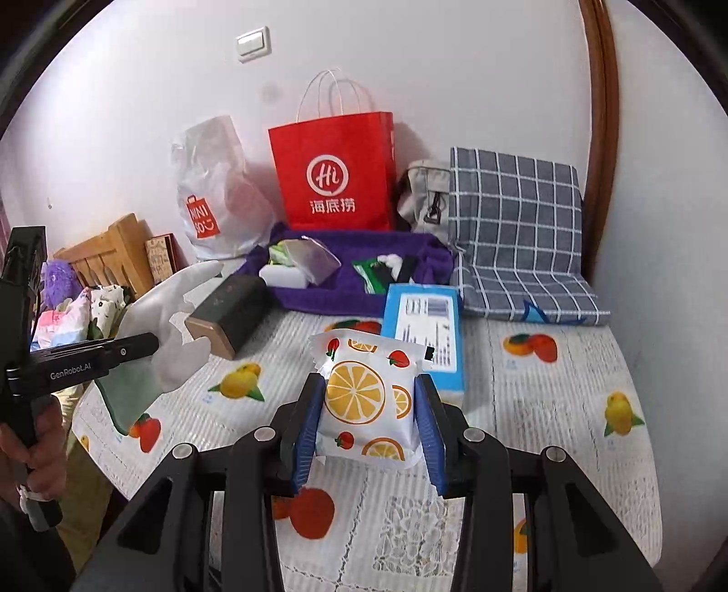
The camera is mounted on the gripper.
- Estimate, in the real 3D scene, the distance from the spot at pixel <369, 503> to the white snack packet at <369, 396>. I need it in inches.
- 6.7 inches
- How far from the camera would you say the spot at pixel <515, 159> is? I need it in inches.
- 15.6 inches
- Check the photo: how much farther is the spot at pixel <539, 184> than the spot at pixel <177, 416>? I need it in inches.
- 4.5 inches
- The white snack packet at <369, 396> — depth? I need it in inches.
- 4.5 inches
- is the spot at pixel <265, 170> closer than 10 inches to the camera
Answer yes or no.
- no
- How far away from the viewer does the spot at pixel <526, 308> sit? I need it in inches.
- 14.0 inches
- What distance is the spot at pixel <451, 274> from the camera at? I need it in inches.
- 17.0 inches
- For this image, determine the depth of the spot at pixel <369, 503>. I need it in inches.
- 8.4 inches
